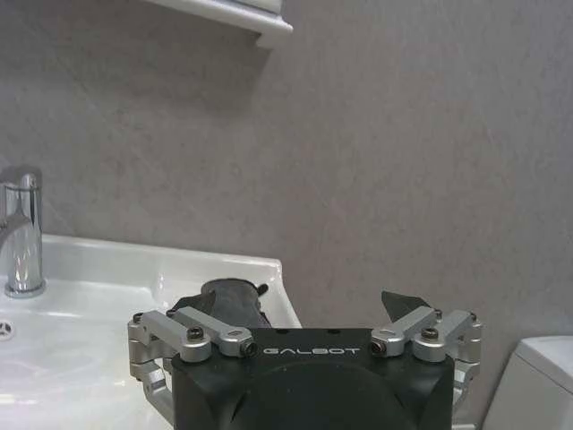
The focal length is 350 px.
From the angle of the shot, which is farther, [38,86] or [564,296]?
[564,296]

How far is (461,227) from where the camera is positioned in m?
0.764

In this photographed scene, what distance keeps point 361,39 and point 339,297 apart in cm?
50.5

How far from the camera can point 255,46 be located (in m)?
0.569

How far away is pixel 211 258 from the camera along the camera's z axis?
2.050 feet

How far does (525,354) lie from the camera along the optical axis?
85.1cm

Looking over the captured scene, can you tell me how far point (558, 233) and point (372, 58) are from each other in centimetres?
63.6

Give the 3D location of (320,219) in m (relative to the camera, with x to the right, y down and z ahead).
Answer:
(0.080, 0.006, 0.687)

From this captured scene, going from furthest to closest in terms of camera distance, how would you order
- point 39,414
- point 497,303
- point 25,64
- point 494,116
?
point 497,303 → point 494,116 → point 25,64 → point 39,414

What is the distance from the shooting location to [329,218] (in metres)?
0.690

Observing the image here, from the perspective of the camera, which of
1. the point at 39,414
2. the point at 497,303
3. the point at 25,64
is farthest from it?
the point at 497,303

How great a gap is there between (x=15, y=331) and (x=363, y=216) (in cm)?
60.4

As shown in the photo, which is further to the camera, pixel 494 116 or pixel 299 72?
pixel 494 116

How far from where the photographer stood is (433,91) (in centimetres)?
66.2

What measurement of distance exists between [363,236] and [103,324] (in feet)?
1.617

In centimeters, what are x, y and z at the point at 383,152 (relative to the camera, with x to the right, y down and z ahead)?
(20.1, -12.4, 67.5)

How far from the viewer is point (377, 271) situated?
75.0 cm

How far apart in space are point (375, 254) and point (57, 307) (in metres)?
0.579

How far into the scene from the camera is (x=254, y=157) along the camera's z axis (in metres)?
0.621

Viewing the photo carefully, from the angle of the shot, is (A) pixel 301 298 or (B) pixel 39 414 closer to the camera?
(B) pixel 39 414

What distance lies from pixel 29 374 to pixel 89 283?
0.148 m

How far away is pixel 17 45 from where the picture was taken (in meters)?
0.495

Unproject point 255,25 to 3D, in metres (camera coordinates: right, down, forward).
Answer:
(-0.033, -0.256, 0.463)
